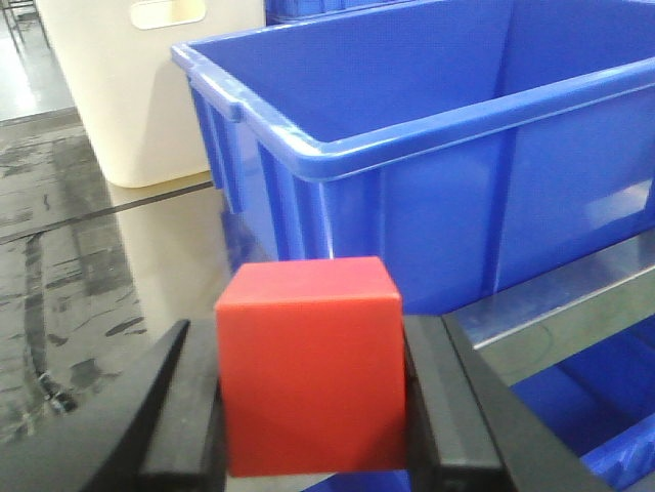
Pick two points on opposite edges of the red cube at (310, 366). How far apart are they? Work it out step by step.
Physical span ≈ 3.3 cm
Endpoints: (220, 371), (403, 362)
Apparent span = √((403 − 220)² + (371 − 362)²) = 183 px
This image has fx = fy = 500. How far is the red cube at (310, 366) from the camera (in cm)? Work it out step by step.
Distance = focal length × physical span / apparent span = 500 × 3.3 / 183 = 9.0 cm
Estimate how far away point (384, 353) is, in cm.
9.2
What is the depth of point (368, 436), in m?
0.098
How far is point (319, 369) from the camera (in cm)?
9.3
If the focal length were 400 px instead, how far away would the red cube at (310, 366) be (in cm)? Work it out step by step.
Distance = focal length × physical span / apparent span = 400 × 3.3 / 183 = 7.2 cm
